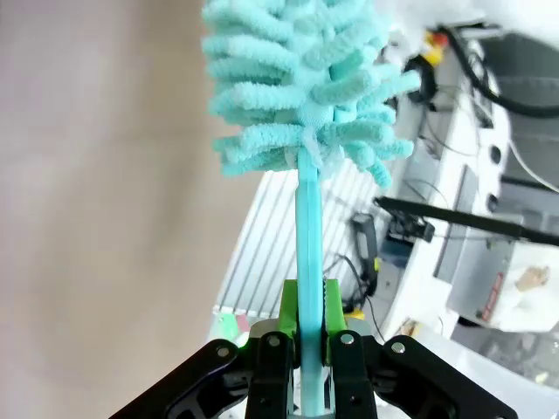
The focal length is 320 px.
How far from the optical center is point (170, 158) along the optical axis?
0.981 feet

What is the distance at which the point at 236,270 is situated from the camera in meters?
0.542

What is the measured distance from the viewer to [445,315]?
91.7 centimetres

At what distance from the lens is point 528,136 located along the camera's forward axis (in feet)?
6.665

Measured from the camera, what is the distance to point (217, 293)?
14.31 inches

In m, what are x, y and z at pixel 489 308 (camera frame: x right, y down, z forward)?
(0.596, 0.268, 0.741)

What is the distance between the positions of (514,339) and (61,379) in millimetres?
2755

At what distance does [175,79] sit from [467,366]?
26.12 inches

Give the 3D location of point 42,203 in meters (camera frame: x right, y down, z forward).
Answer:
(-0.214, -0.010, 0.228)

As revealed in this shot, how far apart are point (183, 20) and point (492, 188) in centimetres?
117.7

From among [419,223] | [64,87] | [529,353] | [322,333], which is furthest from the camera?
[529,353]

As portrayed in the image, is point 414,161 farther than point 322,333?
Yes

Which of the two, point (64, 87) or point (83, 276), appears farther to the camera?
point (83, 276)

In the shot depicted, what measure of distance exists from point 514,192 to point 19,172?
2.866 metres

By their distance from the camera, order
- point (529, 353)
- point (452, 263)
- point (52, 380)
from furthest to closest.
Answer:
point (529, 353)
point (452, 263)
point (52, 380)

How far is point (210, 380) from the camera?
87 mm

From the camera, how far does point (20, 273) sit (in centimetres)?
22.2

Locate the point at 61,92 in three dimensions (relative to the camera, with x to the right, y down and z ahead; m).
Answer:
(-0.195, -0.109, 0.219)

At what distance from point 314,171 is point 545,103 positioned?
304.7 centimetres

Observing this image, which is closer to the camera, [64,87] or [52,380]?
[64,87]

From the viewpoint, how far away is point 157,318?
32.2cm

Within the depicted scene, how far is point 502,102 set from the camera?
0.392 m

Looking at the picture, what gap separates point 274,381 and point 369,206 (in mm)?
677
